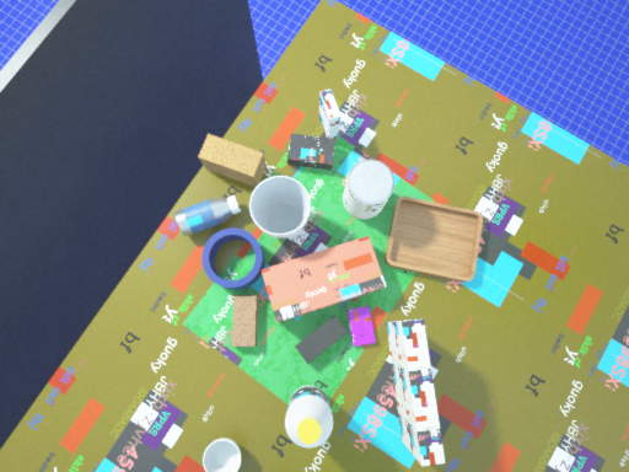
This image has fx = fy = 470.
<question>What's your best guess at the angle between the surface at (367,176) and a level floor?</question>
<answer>about 0°</answer>
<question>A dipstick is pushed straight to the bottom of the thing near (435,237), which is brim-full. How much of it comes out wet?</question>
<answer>about 1.5 centimetres</answer>
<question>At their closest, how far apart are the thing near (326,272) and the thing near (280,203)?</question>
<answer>about 3.7 centimetres</answer>
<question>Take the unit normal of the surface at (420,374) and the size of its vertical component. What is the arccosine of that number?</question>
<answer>about 0°</answer>
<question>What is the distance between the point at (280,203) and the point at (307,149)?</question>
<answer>about 10.5 centimetres</answer>
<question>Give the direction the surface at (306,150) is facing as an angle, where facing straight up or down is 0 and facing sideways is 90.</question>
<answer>about 0°</answer>
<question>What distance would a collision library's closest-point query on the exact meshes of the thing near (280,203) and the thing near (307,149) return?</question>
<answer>about 6.4 centimetres</answer>
